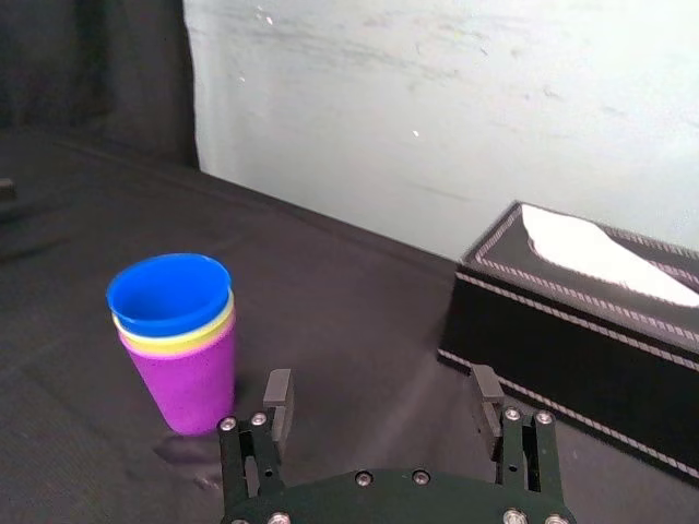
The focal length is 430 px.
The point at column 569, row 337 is 72 millimetres above the table.
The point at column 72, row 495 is 0 millimetres above the table.
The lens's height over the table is 250 millimetres.
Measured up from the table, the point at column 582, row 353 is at 65 millimetres.
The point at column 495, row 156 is 37 millimetres above the table.
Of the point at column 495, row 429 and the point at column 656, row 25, the point at column 495, row 429 is lower.
